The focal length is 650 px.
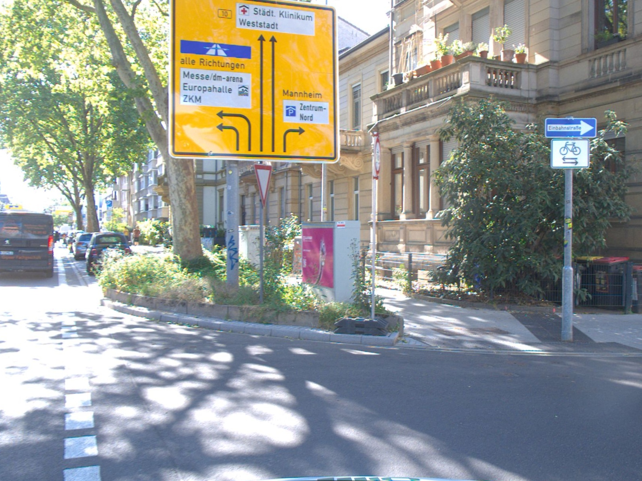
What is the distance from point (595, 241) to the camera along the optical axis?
1299 centimetres

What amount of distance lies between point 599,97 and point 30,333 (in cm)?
1287

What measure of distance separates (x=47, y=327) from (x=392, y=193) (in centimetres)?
1189

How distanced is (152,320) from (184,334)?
1782 millimetres

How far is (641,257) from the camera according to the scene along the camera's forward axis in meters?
13.9

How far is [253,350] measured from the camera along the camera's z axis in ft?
29.3

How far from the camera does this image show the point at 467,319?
12.0 m

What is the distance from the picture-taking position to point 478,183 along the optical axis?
13.5 m

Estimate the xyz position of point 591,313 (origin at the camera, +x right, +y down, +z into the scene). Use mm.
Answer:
(5435, 1398, 12923)

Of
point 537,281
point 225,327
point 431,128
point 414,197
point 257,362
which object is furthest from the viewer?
point 414,197

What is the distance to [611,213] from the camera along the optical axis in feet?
41.3

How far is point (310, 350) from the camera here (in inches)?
358

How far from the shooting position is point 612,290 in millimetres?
13691

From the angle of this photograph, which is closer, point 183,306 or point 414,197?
point 183,306

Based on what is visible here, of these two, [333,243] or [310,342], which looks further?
[333,243]

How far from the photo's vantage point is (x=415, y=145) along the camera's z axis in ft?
61.6

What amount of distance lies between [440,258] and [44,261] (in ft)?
43.4

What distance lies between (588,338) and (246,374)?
20.0ft

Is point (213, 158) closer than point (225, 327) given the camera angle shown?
No

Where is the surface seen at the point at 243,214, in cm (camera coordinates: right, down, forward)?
(-522, -165, 4366)

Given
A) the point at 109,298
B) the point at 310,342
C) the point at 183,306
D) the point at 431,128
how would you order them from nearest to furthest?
1. the point at 310,342
2. the point at 183,306
3. the point at 109,298
4. the point at 431,128

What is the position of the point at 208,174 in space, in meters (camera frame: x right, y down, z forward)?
(-8.51, -4.76, 48.93)

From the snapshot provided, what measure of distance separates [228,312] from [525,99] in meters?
9.54
